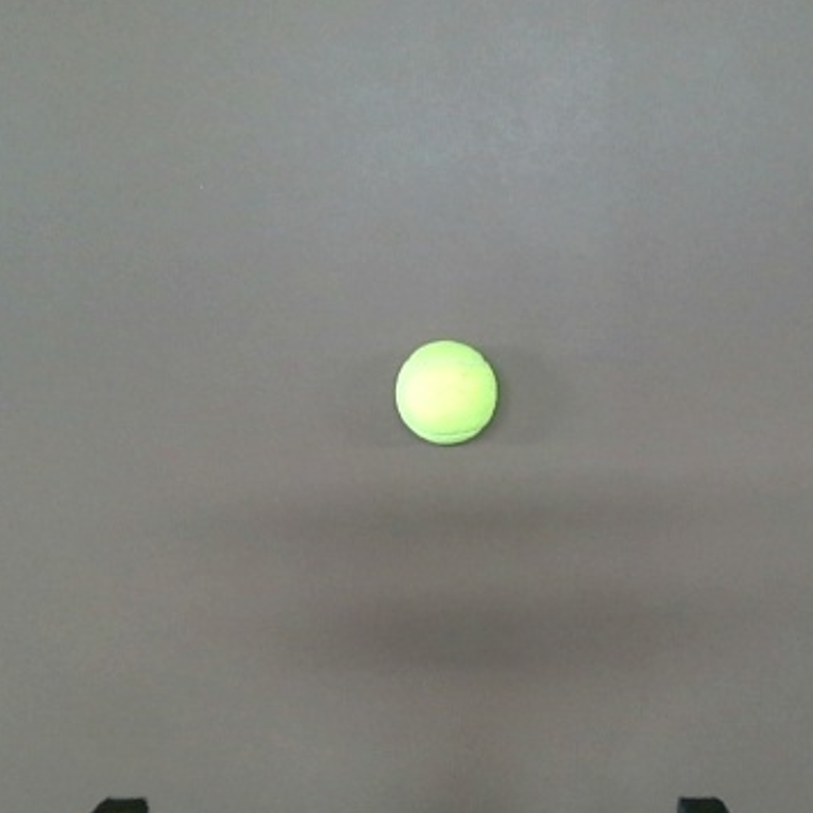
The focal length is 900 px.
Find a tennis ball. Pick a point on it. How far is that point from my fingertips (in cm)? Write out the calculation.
Where the fingertips would meet: at (416, 812), depth: about 16.4 cm
Tennis ball: at (447, 383), depth: about 55.2 cm
Forward = object depth - fingertip depth = 55.2 - 16.4 = 38.8 cm
Right of the fingertips: about -0.5 cm
Down from the fingertips: about -11.9 cm
Straight-line distance = sqrt(forward^2 + right^2 + down^2) = sqrt(38.8^2 + (-0.5)^2 + (-11.9)^2) = 40.6 cm
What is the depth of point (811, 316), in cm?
58.4
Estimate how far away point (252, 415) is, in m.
0.617
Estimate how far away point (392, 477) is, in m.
0.623
